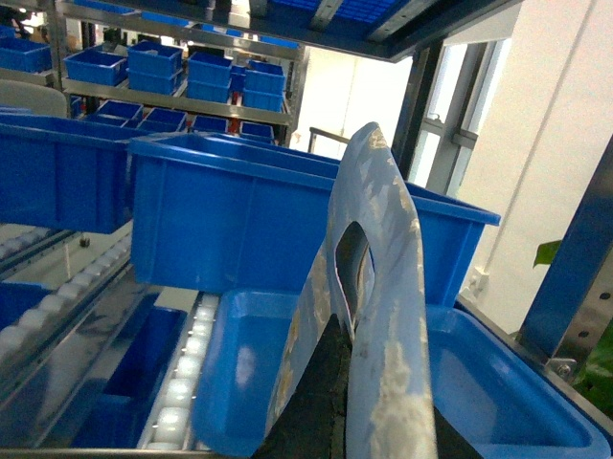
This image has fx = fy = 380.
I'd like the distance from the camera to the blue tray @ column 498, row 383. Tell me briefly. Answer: From the lens, the blue tray @ column 498, row 383 is about 41.0 centimetres away.
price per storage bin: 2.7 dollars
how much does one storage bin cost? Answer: 2.7 dollars
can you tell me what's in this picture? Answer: it shows a rack of blue plastic bins with rows of white rollers, and a greyish, paddle-shaped gripper finger in the foreground.
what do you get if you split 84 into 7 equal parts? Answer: each part is 12.
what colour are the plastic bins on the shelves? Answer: they're blue.
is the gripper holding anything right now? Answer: it doesn't look like it's holding anything.
